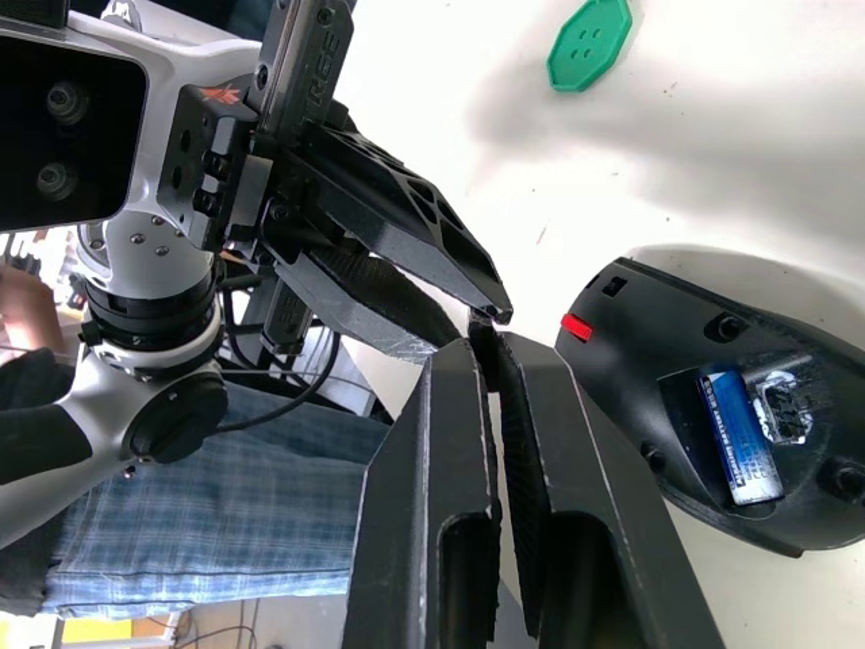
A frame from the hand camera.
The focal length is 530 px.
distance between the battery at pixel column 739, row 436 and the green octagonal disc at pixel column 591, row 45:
0.19m
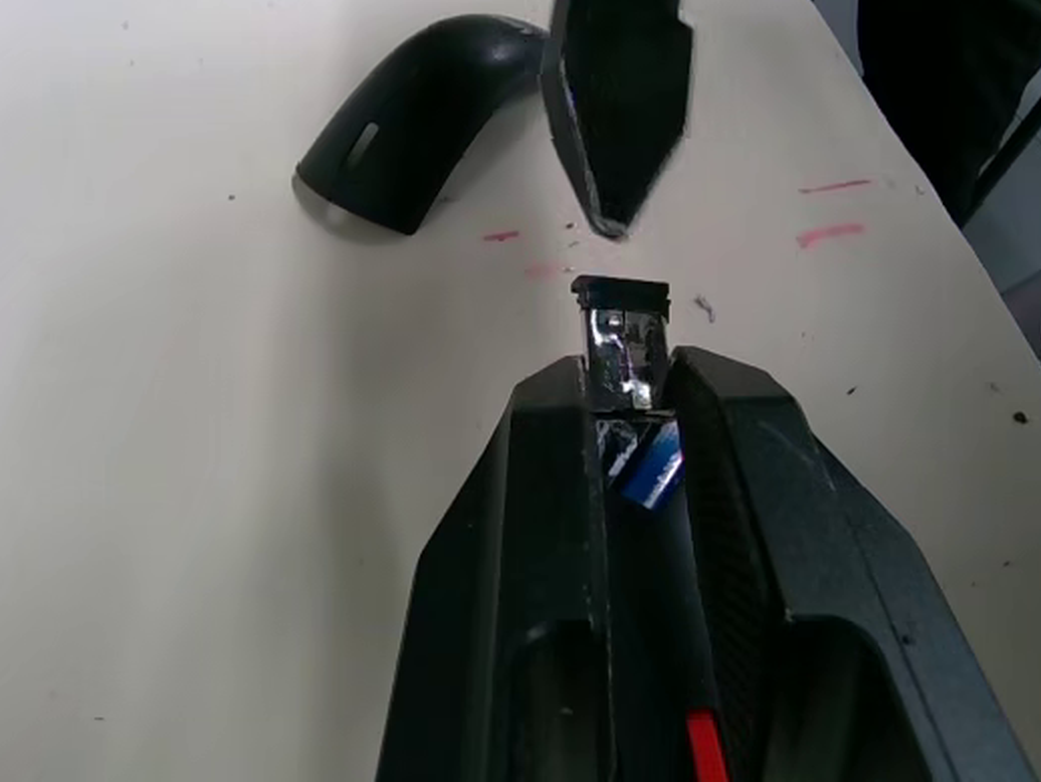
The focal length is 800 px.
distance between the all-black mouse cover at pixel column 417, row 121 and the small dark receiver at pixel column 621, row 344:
0.18m
